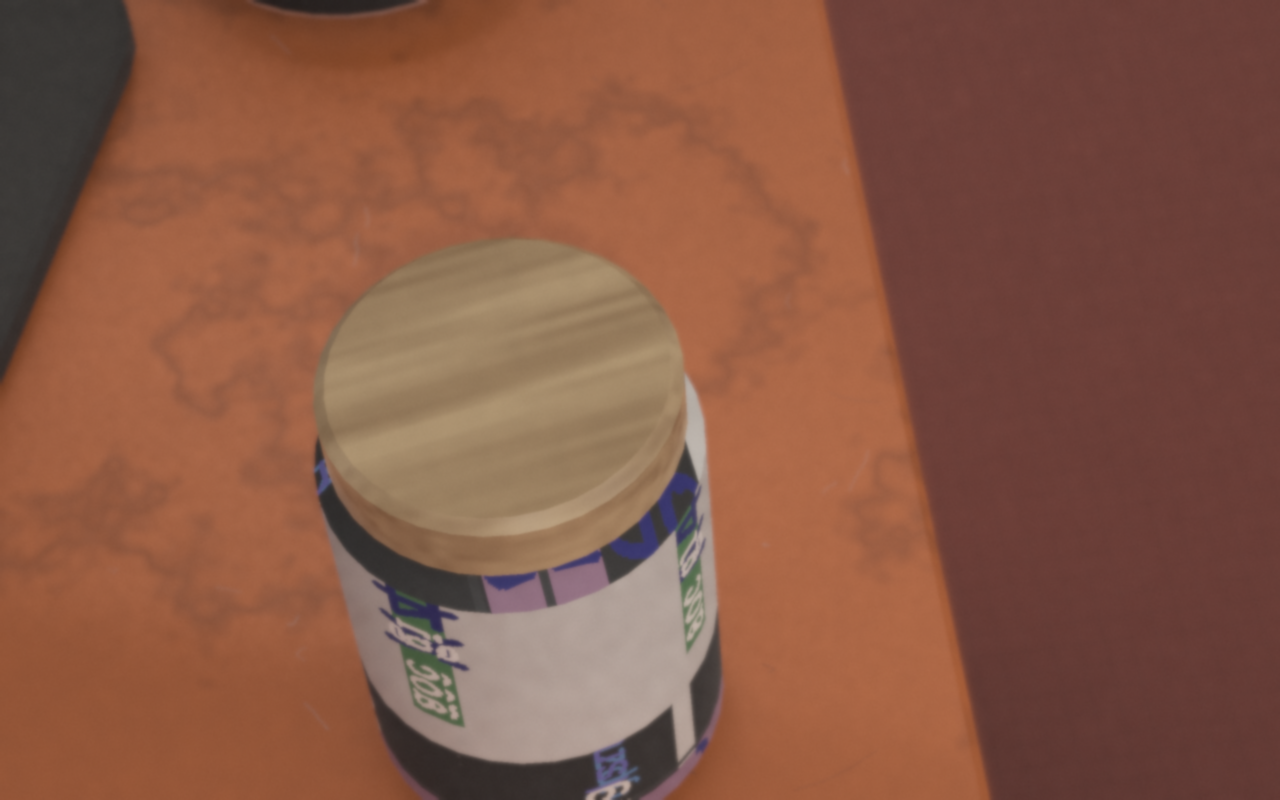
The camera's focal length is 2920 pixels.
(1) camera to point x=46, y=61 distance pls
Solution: 0.64 meters
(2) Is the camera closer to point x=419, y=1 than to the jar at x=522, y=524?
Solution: No
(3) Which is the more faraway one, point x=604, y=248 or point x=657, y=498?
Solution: Point x=604, y=248
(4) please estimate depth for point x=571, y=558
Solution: 0.46 meters
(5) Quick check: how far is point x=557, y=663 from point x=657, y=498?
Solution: 0.03 meters
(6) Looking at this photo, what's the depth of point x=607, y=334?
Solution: 0.47 meters
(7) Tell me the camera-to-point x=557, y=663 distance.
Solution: 0.47 meters
